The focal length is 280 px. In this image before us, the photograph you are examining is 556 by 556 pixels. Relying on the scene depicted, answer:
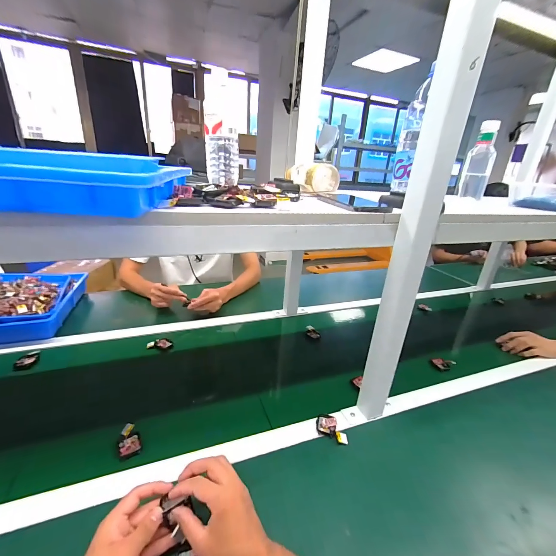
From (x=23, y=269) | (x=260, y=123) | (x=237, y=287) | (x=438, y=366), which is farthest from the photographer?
(x=260, y=123)

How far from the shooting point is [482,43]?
0.340 metres

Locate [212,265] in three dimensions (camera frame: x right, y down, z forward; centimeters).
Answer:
(-26.9, -5.0, 113.9)

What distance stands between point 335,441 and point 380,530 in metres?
0.132

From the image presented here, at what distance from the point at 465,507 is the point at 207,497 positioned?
379 millimetres

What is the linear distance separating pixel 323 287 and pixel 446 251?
0.764 metres

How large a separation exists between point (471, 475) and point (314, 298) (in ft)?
3.524

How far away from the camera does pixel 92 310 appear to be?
985 mm

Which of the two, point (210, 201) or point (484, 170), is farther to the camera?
point (484, 170)

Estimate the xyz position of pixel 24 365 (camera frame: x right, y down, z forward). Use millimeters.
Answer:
(-577, 199, 632)

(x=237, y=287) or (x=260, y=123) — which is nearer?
(x=237, y=287)

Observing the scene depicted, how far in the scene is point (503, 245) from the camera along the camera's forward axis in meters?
1.097

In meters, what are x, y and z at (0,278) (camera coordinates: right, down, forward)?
(-0.829, 0.002, 0.831)

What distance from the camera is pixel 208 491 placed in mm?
339

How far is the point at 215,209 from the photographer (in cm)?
37.9

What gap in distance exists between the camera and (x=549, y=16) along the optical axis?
0.940 meters

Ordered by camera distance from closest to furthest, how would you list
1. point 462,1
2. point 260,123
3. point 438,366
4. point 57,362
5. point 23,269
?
point 462,1
point 57,362
point 438,366
point 23,269
point 260,123

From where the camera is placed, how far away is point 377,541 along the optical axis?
0.412 metres

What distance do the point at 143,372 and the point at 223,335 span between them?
228mm

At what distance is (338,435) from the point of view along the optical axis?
1.692 feet

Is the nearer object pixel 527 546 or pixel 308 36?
pixel 527 546

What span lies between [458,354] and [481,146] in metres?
0.790

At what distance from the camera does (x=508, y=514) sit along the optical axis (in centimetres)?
41.2
